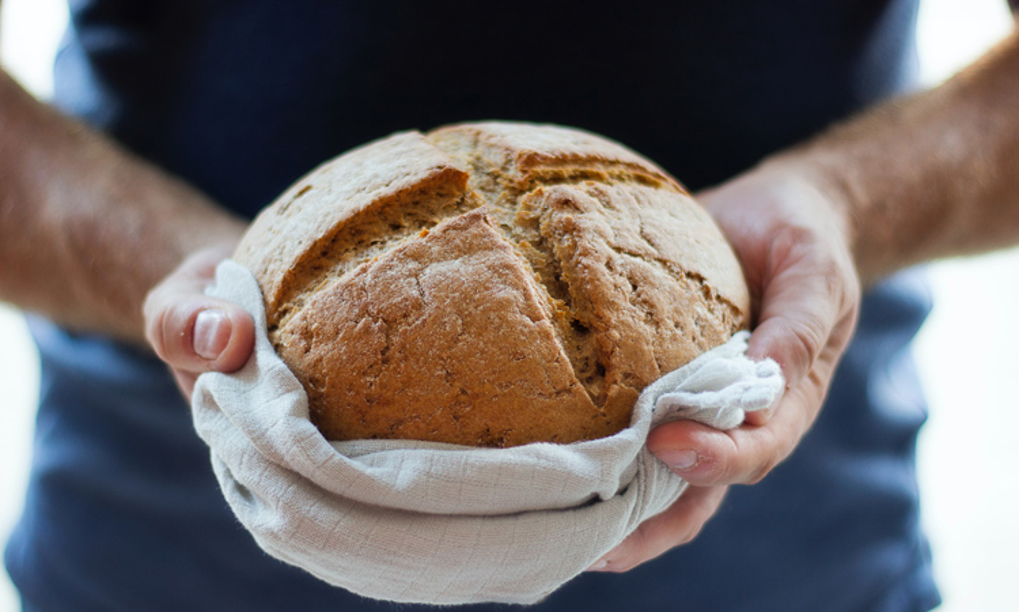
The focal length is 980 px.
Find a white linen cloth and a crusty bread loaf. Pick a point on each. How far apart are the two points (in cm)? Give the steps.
White linen cloth: at (446, 486), depth ≈ 37.1 cm
Crusty bread loaf: at (488, 286), depth ≈ 39.0 cm
Offset in the image plane ≈ 7.7 cm
Depth offset = 39.0 − 37.1 = 1.9 cm
Straight-line distance = √(offset in the image plane² + depth offset²) = √(7.7² + 1.9²) = 7.9 cm
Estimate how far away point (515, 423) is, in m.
0.387
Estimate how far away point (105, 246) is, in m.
0.579
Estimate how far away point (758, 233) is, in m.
0.494
